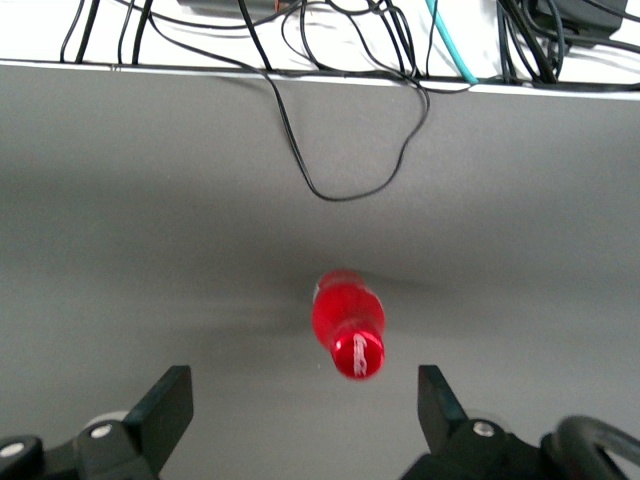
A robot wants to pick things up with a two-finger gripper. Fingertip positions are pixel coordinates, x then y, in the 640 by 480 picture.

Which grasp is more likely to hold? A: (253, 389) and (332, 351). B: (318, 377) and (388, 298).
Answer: B

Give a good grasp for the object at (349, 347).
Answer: [[312, 354], [389, 312]]

